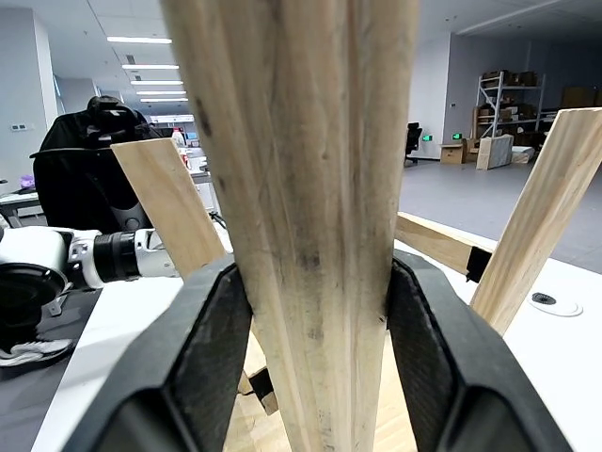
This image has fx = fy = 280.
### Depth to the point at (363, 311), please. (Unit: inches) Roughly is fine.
3 in

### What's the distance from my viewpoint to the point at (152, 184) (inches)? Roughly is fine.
8 in

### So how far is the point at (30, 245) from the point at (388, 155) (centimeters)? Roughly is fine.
40 cm

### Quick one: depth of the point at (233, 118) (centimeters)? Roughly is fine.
6 cm

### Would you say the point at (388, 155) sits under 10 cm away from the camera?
yep

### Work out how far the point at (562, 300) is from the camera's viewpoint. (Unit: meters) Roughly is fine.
0.37 m

